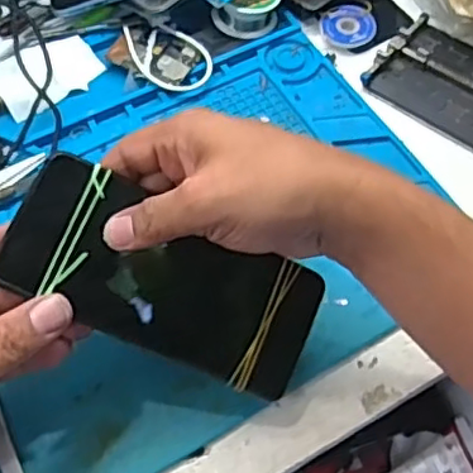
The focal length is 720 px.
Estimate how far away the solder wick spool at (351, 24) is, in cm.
58.7
